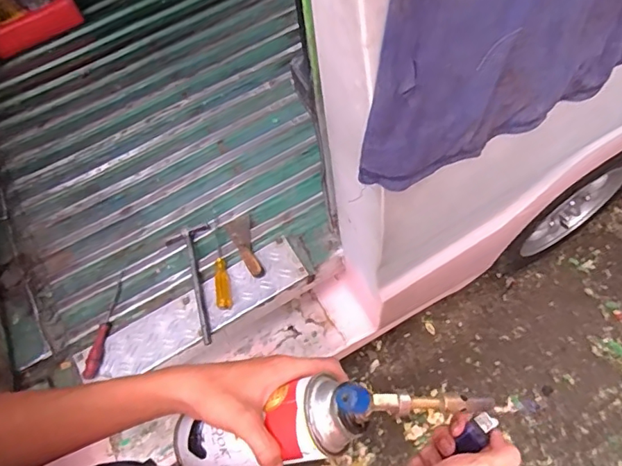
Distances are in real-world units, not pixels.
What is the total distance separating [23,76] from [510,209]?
4.014 ft

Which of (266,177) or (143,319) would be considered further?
(266,177)

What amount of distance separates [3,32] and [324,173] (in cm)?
99.7

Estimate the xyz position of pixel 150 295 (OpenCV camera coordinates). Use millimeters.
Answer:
(-323, 125, 1016)

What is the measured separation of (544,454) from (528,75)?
1.148 m

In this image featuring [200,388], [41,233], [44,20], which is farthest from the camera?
[44,20]

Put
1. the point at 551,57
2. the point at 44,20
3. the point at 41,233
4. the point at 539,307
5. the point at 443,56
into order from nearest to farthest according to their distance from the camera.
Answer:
1. the point at 443,56
2. the point at 551,57
3. the point at 41,233
4. the point at 44,20
5. the point at 539,307

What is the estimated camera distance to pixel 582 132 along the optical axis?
0.831 m

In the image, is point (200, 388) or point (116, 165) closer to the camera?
point (200, 388)

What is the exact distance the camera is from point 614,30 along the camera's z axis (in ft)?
1.906

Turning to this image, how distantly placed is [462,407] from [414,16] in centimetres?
33.0

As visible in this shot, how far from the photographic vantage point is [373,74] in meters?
0.462

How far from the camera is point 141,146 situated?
1.180 m

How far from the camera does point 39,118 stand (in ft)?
4.083

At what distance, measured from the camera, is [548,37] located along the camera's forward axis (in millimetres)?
534

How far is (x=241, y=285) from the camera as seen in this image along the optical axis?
3.276 feet

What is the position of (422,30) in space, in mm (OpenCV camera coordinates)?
(98, -179, 444)

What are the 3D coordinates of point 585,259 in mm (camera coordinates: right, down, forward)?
(852, 81, 1564)

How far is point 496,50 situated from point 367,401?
0.363 metres

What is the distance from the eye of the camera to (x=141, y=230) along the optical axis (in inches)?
42.90

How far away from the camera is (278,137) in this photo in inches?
45.83

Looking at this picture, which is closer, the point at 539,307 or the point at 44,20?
the point at 44,20

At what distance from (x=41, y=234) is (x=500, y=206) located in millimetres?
936
